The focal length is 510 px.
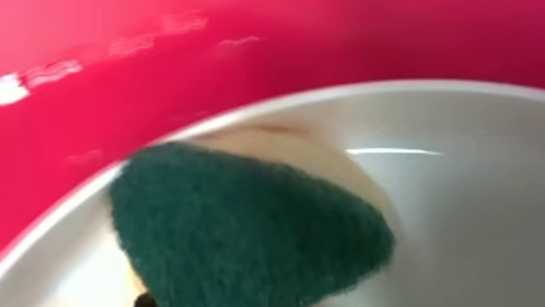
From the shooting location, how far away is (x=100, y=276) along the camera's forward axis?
0.094 metres

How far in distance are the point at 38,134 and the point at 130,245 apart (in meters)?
0.027

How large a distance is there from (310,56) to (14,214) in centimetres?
6.4

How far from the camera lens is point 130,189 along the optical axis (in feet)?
0.289

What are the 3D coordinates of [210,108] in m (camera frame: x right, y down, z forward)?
(-0.012, -0.008, 0.094)

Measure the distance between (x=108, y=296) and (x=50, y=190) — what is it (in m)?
0.023

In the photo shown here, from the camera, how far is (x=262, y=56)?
0.309ft

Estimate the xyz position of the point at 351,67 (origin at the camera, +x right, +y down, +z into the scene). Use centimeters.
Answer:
(1.4, -1.6, 9.7)

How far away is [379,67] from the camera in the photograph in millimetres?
98

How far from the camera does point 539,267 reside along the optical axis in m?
0.109

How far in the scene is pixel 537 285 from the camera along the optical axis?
10.9 centimetres

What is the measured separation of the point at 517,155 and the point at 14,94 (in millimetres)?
96

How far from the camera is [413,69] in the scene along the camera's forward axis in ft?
0.324

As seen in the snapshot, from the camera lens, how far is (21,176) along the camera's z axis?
0.091 metres
